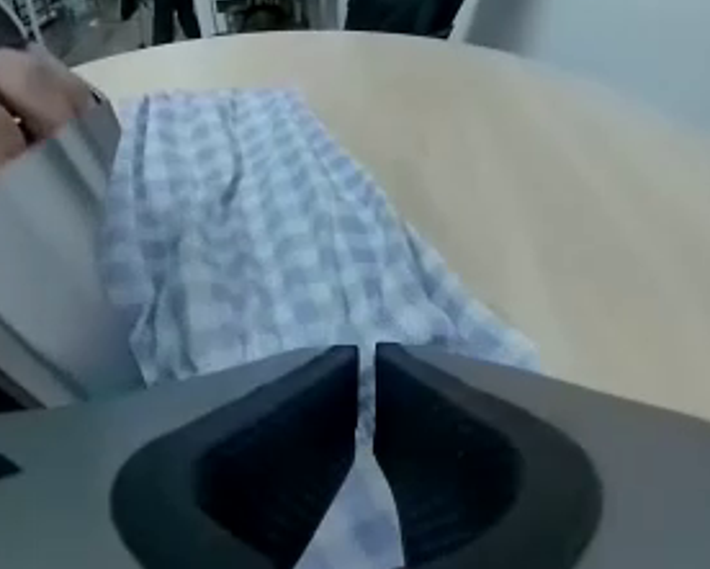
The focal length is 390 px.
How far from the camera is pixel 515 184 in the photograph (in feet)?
0.737

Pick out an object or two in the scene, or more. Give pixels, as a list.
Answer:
- pants (235,212)

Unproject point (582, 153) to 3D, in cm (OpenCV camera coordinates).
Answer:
(16.6, -8.6, 24.6)

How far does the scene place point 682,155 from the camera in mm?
241

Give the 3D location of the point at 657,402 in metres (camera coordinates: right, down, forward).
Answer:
(0.116, 0.054, 0.137)

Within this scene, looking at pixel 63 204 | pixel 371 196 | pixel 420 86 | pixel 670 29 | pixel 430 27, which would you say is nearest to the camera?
pixel 63 204

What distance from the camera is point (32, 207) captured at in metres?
0.073

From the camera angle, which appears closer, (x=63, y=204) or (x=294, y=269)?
(x=63, y=204)

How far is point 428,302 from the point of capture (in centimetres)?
17.1

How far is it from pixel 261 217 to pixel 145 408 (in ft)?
0.465

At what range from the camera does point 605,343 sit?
0.153 m

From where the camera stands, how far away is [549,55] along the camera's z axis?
668 millimetres

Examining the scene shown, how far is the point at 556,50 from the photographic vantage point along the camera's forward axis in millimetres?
645

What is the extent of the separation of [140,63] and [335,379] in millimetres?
506

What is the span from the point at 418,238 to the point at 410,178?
0.174 ft

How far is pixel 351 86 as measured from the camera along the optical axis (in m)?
0.328

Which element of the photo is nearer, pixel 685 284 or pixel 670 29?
pixel 685 284

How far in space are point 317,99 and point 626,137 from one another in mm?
265
